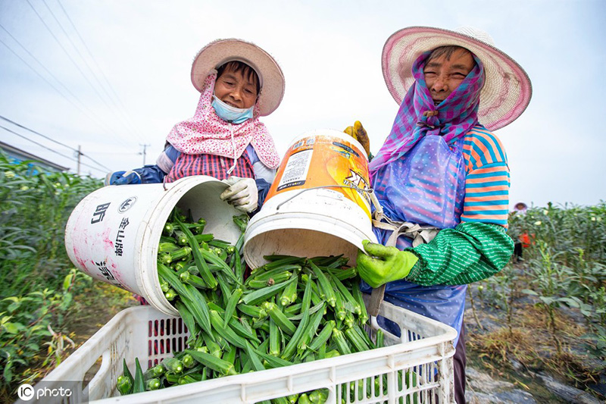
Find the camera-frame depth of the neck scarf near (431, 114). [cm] The neck scarf near (431, 114) sits about 85.1 centimetres away.
